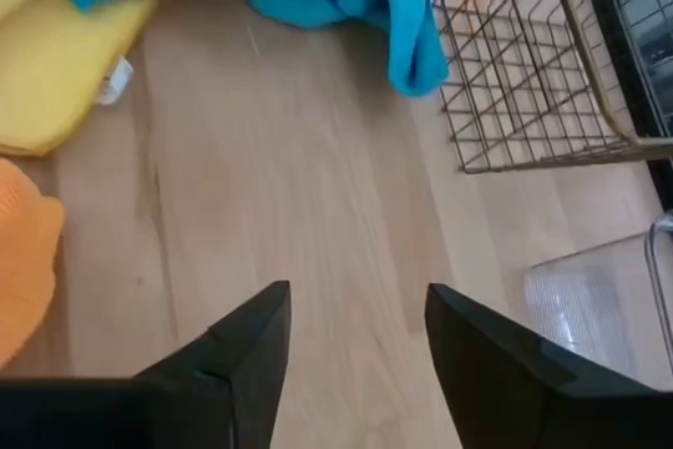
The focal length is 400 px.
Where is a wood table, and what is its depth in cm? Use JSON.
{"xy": [334, 212], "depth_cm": 25.7}
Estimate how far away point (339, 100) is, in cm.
28.2
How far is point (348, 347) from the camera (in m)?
0.24
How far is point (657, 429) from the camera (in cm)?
4.2
